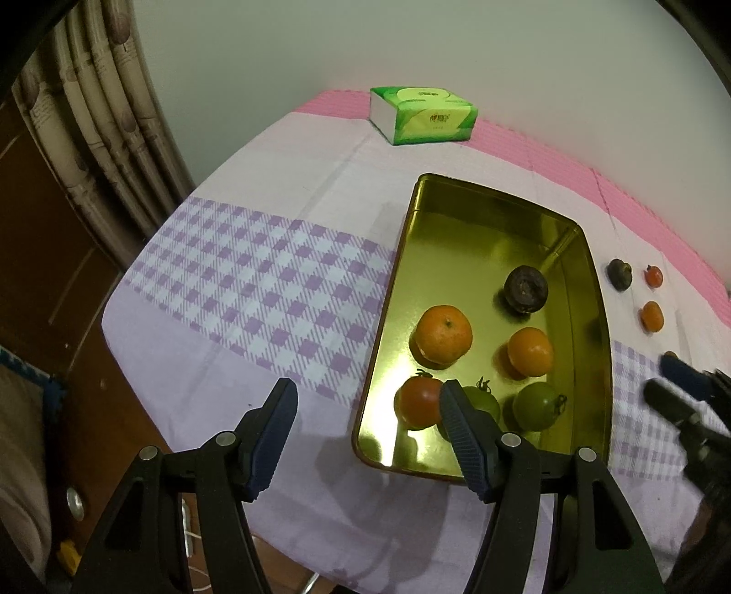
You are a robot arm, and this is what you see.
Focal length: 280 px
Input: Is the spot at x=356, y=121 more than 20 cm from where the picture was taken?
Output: yes
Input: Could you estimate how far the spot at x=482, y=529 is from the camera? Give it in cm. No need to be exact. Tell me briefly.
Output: Close to 14 cm.
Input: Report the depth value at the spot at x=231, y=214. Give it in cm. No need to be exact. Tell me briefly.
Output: Close to 27 cm.
